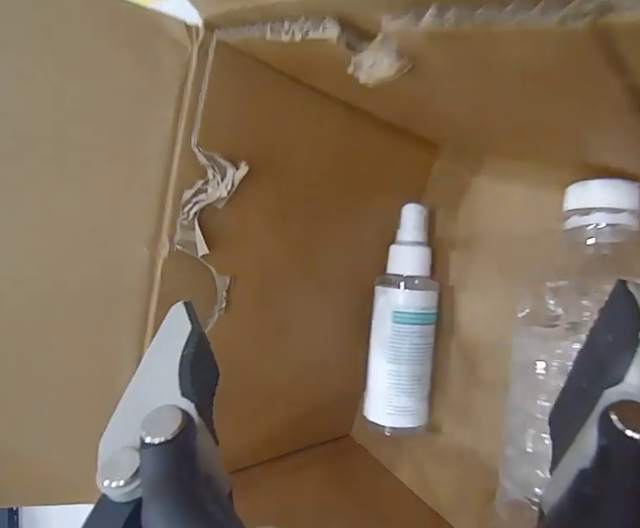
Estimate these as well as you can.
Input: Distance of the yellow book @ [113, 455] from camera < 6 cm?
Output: Not found.
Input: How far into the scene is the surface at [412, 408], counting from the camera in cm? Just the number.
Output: 24.3
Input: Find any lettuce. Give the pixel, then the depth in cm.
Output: No lettuce in view.
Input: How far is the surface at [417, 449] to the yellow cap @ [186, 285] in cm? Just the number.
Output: Not in this picture.
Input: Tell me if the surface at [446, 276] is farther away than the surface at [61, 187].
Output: Yes.
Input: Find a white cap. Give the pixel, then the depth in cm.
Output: [603, 196], 14.8 cm
